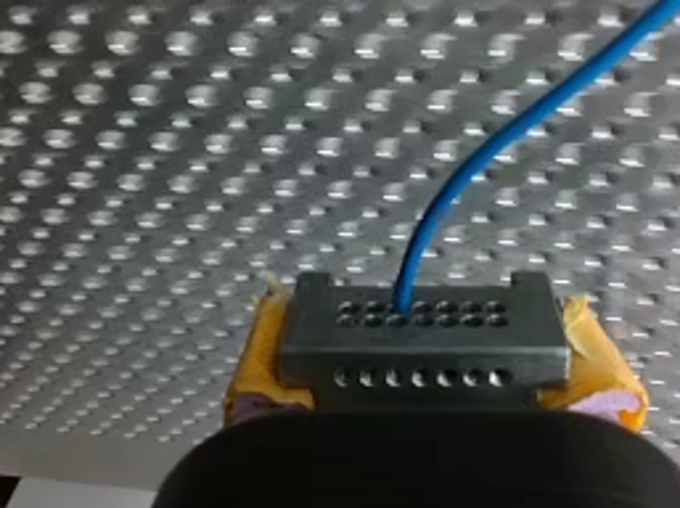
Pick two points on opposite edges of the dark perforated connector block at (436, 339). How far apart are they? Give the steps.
True span: about 4.0 cm
Opposite edges: (281, 339), (564, 339)
Span in the image = 564 - 281 = 283 px
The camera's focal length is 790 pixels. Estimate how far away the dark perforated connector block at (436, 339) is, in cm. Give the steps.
Depth = focal length * true span / span in the image = 790 * 4.0 / 283 = 11.2 cm
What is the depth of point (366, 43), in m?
0.239
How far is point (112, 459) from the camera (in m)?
0.467
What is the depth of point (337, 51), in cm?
24.3
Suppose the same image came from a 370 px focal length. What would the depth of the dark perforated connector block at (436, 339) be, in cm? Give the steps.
Depth = focal length * true span / span in the image = 370 * 4.0 / 283 = 5.2 cm
